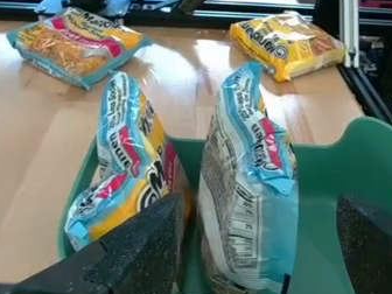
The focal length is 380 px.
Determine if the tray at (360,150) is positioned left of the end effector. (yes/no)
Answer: No.
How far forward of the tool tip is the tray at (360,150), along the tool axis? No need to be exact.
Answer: 17 centimeters.
